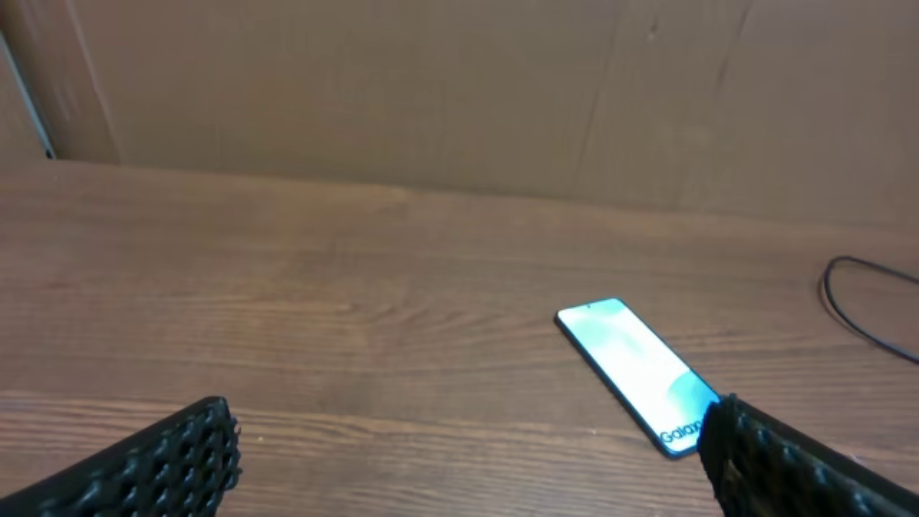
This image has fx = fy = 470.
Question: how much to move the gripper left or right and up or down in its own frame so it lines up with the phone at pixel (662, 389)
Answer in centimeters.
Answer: right: 15.9 cm, then down: 18.0 cm

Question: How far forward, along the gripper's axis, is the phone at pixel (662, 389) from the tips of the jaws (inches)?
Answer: 8.3 in

